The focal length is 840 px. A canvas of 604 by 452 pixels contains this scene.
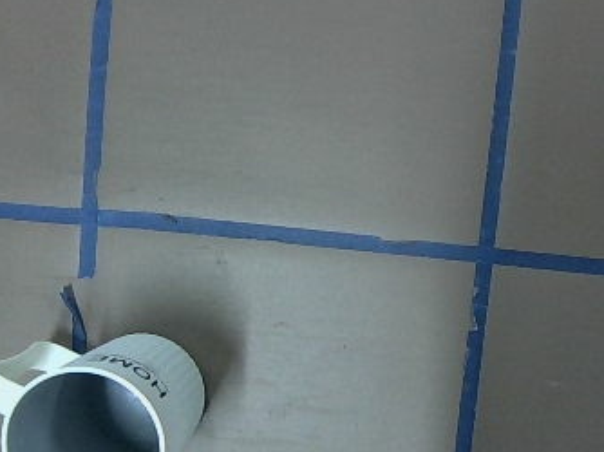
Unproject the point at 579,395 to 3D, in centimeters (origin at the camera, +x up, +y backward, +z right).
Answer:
(-10.3, -49.6, 16.8)

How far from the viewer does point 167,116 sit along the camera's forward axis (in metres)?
0.515

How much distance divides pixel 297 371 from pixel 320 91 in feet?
0.561

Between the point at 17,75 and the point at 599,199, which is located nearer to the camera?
the point at 599,199

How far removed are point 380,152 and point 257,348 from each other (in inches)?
5.55

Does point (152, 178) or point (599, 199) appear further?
point (152, 178)

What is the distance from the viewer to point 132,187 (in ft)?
1.710

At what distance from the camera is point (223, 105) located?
510 millimetres

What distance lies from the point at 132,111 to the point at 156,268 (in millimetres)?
96

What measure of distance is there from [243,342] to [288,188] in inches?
3.87

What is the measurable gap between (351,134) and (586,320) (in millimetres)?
181

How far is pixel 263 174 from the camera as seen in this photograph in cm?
51.0

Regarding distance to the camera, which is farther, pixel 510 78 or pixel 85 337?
pixel 85 337

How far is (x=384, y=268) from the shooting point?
1.657 feet

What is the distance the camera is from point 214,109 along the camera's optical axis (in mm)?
511

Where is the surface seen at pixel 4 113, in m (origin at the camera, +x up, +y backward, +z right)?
(0.068, -0.527, -0.178)

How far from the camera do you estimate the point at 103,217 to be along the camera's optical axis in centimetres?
52.5

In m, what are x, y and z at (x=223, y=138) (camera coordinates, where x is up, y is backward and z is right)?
(0.053, -0.511, -0.047)

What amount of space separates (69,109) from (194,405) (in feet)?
0.632

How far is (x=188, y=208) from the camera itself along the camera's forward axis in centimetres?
51.8

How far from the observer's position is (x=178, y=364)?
19.47 inches
